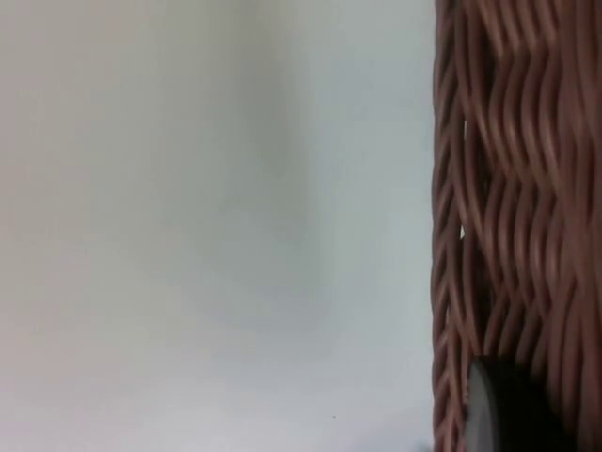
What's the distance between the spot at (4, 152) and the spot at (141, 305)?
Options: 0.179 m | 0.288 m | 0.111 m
0.111 m
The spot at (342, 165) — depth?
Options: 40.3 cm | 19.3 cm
40.3 cm
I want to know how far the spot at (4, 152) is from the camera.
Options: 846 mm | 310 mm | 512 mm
310 mm
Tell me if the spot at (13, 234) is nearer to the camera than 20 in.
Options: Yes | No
Yes
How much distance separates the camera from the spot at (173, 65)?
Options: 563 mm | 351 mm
351 mm
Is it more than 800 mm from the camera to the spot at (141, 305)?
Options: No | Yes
No
